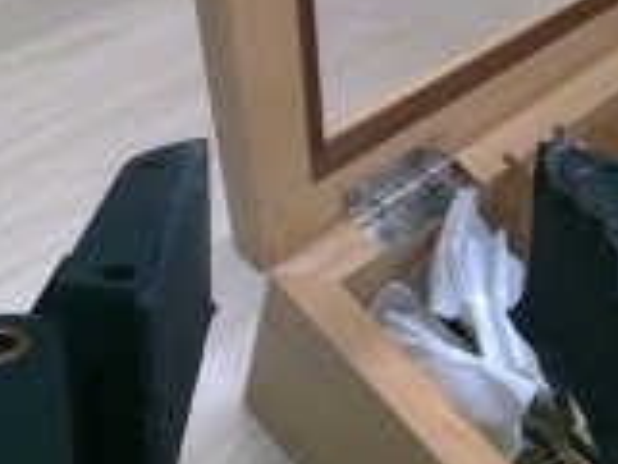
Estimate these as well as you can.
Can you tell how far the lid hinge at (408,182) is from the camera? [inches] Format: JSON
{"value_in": 8.9}
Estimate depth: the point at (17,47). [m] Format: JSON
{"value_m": 0.337}
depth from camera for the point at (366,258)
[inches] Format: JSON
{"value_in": 8.3}
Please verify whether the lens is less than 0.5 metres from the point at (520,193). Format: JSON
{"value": true}
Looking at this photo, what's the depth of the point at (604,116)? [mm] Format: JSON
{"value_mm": 265}
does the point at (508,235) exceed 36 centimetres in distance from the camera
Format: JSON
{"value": false}
